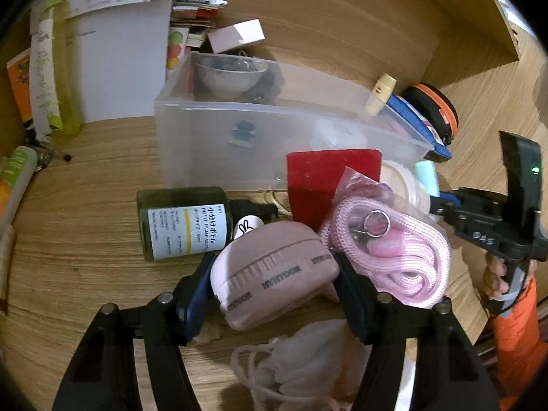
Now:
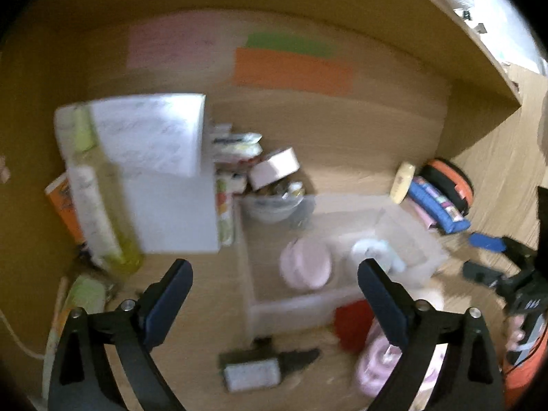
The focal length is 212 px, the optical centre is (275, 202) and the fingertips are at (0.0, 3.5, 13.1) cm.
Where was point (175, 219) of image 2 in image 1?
[121, 75]
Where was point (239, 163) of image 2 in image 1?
[198, 13]
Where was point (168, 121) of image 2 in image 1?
out of view
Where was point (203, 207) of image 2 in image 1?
[152, 53]
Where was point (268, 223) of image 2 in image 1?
[224, 95]
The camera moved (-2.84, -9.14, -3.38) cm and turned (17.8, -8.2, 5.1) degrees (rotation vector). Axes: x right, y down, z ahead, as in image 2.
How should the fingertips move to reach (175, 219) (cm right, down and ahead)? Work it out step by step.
Match in image 1: (121, 75)
Lens distortion: too large to triangulate
Depth by eye ≈ 25.0 cm
Right of the camera ≈ -12.9 cm
Down from the camera ≈ 2.3 cm
Offset = (right, down, depth) − fingertips = (-12.9, 2.3, 25.0) − (0.0, 3.5, 13.1) = (-12.9, -1.2, 11.9) cm
If I closed now, would that point be between the fingertips? no
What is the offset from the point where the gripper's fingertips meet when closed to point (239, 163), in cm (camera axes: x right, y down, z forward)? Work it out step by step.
Match in image 1: (198, 13)
Lens distortion: too large to triangulate
Depth by eye ≈ 24.5 cm
Right of the camera = (x − centre x) × depth ÷ focal length = (239 − 275) × 24.5 ÷ 212 = -4.2 cm
Down from the camera = (y − centre y) × depth ÷ focal length = (163 − 202) × 24.5 ÷ 212 = -4.5 cm
Offset = (right, down, depth) − fingertips = (-4.2, -4.5, 24.5) − (0.0, 3.5, 13.1) = (-4.2, -8.0, 11.4) cm
If I closed now, would that point be between the fingertips? no
